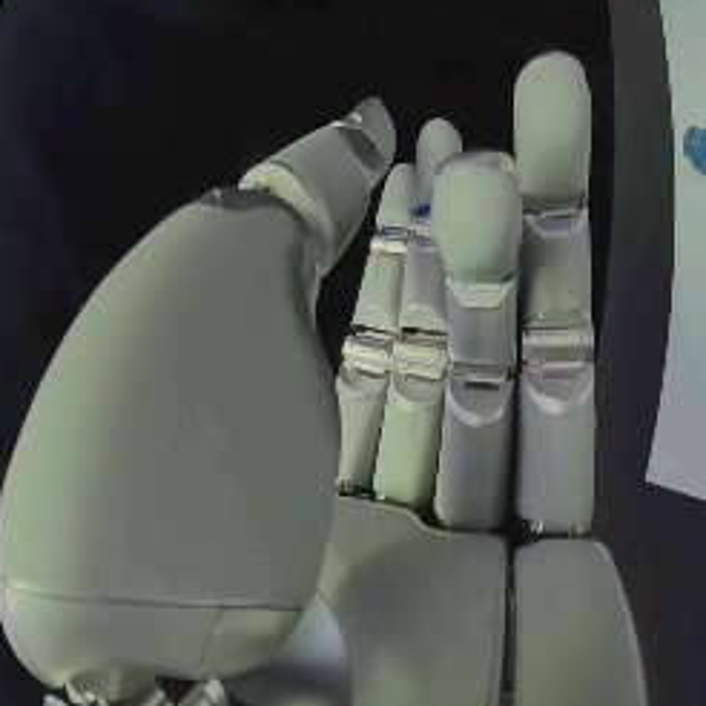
Please report the distance between the lens and point [176, 96]. No need to be exact. Tell me briefly. -> The camera is 65 centimeters from point [176, 96].
How far from point [219, 121] is point [176, 96]? No need to be exact. Tell me briefly. -> Roughly 12 centimeters in a straight line.
Distance of point [219, 121] from the lens? No need to be exact. Tell me briefly. -> 64 centimeters.
Compute the depth of point [24, 196] in camera coordinates. No need to be exact. Tell me briefly. -> Close to 68 centimeters.
